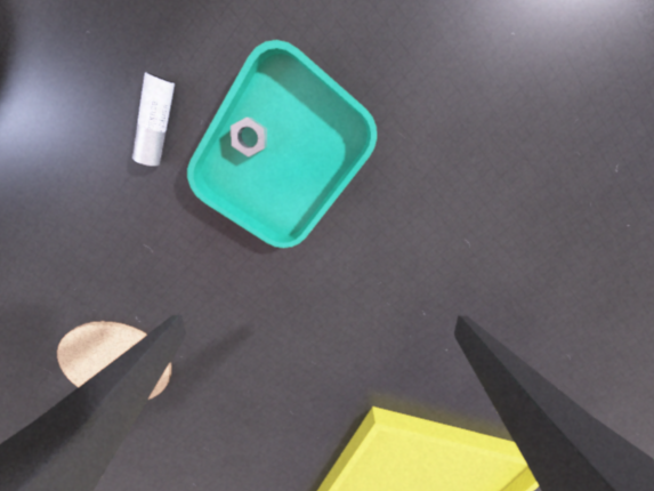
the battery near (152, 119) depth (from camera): 16.2 cm.
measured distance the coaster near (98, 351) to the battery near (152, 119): 20.6 cm.
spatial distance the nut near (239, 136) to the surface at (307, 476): 37.8 cm.
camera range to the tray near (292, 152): 18.1 cm.
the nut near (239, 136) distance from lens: 17.1 cm.
